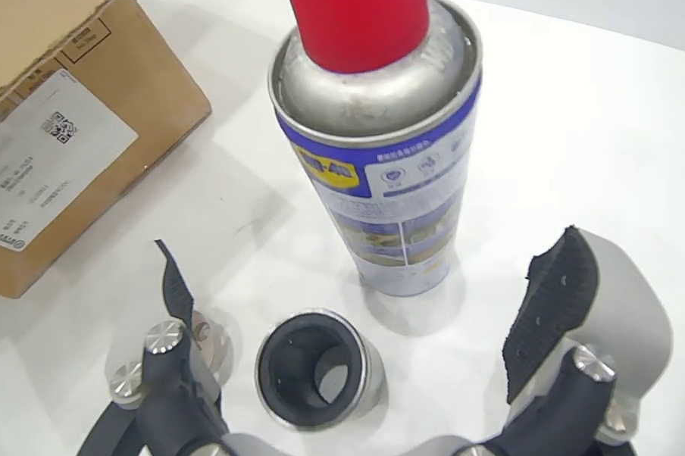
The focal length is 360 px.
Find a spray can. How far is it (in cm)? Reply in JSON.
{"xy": [373, 85], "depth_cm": 9.6}
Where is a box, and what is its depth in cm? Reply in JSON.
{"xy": [36, 90], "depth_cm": 22.3}
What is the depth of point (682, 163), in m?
0.23
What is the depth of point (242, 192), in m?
0.29
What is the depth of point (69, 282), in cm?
28.6
